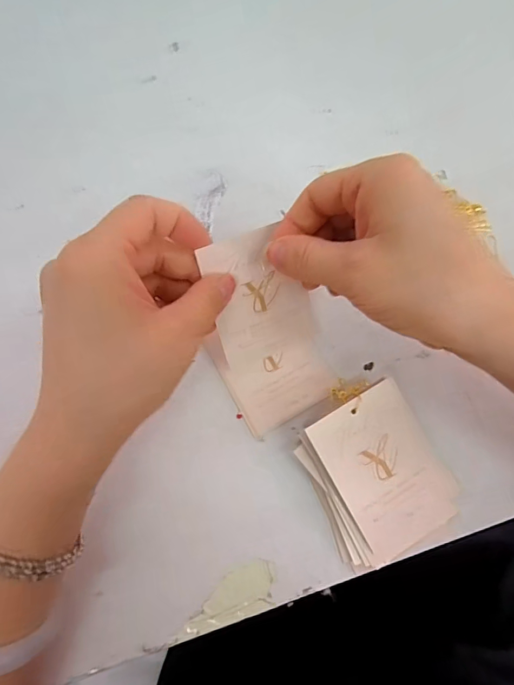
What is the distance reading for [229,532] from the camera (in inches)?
9.86

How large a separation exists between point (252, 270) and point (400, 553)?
17.9cm

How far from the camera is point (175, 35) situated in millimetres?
359

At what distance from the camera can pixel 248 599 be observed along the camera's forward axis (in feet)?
0.783

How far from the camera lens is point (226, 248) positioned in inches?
8.89

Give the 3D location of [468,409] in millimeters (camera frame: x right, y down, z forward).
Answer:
(133, 42, 267)

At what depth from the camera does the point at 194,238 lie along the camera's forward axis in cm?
21.5

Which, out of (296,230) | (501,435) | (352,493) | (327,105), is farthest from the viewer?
(327,105)

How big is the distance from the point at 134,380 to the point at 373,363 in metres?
0.161

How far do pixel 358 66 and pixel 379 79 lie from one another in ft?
0.071

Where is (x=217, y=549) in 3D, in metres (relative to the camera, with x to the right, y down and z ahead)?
(-0.023, 0.121, 0.248)

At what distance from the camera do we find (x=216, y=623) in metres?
0.235

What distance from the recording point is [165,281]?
232 millimetres

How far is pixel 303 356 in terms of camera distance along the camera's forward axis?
27.5cm

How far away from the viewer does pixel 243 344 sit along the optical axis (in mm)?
258

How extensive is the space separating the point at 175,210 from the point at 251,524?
0.182 meters

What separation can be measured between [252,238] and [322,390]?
0.105m

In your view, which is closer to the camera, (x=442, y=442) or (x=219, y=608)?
(x=219, y=608)

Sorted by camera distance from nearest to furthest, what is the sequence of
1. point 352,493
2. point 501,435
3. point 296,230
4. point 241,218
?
point 296,230
point 352,493
point 501,435
point 241,218

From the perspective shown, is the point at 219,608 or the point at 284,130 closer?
the point at 219,608

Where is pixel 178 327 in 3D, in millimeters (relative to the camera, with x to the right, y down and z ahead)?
(-35, -7, 191)

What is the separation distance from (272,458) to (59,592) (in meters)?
0.131

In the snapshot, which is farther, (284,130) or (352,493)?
(284,130)
